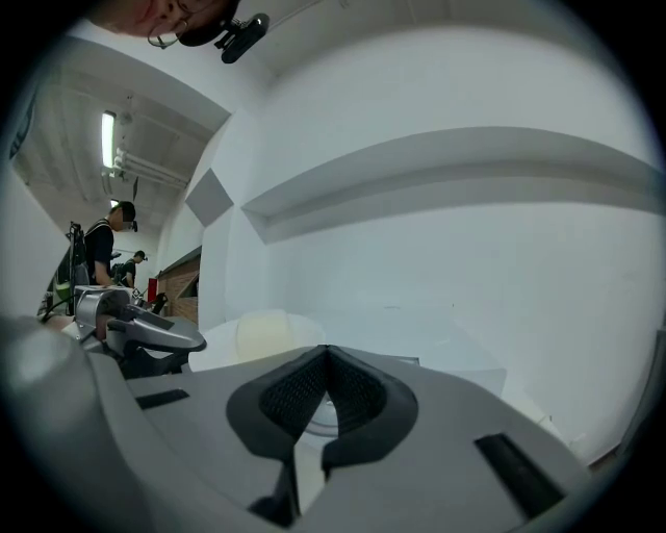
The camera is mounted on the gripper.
If I'm looking through this camera, how far away is the point at (441, 146)?
A) 0.702 m
B) 0.331 m

B

distance from camera to the point at (287, 203)?
A) 6.535 m
B) 3.046 m
C) 1.420 m
D) 0.662 m

D

What distance separates the point at (451, 174) from the point at (287, 203)?
A) 1.189 m
B) 0.347 m
C) 0.642 m
D) 0.187 m

C

The point at (310, 248) and the point at (385, 128): which one is nearer to the camera?
A) the point at (310, 248)
B) the point at (385, 128)

B

From where the camera stands, is the point at (451, 174) or the point at (451, 137) closer?
A) the point at (451, 174)
B) the point at (451, 137)

B

